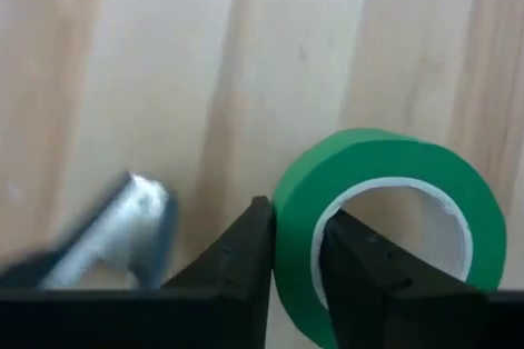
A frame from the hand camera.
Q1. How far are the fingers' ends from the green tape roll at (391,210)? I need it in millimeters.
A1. 67 millimeters

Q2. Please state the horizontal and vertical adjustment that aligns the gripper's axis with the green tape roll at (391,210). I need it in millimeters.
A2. 46 millimeters right, then 22 millimeters down

